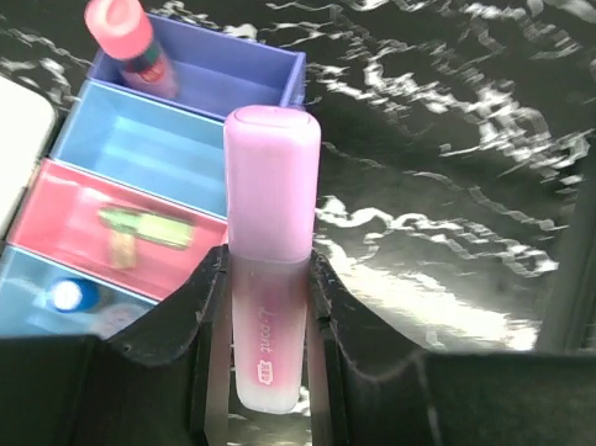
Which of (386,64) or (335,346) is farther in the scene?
(386,64)

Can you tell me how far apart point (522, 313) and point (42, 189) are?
16.54 inches

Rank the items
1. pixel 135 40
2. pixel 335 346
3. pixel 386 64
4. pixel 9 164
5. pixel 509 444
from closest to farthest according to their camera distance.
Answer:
1. pixel 509 444
2. pixel 335 346
3. pixel 135 40
4. pixel 9 164
5. pixel 386 64

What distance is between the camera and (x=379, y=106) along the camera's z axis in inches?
18.07

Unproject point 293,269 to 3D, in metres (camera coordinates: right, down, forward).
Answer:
(-0.001, 0.013, 0.132)

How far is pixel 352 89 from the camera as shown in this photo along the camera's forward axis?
1.516 ft

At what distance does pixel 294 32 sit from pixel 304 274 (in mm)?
394

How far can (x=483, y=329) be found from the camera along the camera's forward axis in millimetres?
427

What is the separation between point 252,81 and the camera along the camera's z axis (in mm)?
460

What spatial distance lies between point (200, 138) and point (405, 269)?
0.722 ft

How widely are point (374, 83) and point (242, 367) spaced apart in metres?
0.364

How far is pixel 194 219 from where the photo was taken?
41.5 centimetres

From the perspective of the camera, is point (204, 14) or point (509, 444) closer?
point (509, 444)

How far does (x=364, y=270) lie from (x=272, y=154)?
0.337 metres

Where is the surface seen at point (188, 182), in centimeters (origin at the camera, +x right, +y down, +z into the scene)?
(-10.3, -3.8, 44.5)

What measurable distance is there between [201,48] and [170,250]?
0.612ft

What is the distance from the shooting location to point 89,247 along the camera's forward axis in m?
0.436

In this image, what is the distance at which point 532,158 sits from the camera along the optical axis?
1.474 ft

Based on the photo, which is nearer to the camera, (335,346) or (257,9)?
(335,346)

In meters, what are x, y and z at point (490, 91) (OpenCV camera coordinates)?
(0.184, -0.126, 0.460)

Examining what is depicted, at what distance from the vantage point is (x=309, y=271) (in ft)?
0.443

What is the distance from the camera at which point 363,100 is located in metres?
0.460

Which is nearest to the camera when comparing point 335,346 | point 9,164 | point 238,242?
point 335,346
